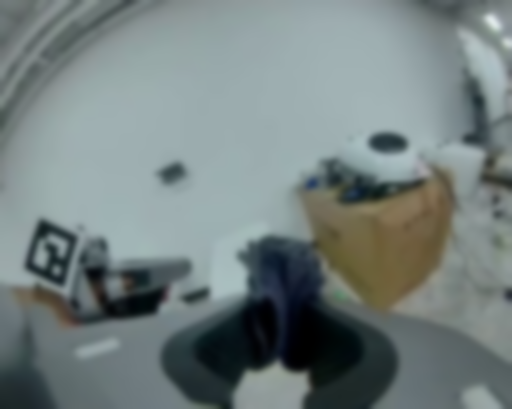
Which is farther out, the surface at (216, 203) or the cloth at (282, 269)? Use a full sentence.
From the camera's viewpoint, the farther of the surface at (216, 203) and the cloth at (282, 269) is the surface at (216, 203).
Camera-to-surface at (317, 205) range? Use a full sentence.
In this image, the depth of the surface at (317, 205) is roughly 96.6 centimetres.
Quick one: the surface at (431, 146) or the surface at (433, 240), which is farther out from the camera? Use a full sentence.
Between the surface at (433, 240) and the surface at (431, 146), the object deeper in the scene is the surface at (431, 146).
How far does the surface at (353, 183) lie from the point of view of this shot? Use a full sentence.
The surface at (353, 183) has a depth from the camera of 72.3 centimetres.
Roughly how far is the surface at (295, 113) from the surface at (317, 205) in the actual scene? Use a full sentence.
Measured in 3D, the distance from the surface at (295, 113) to the surface at (317, 205) is 70.7 centimetres.
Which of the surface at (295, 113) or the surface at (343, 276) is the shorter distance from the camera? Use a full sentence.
Comparing the surface at (295, 113) with the surface at (343, 276), the nearer to the camera is the surface at (343, 276).
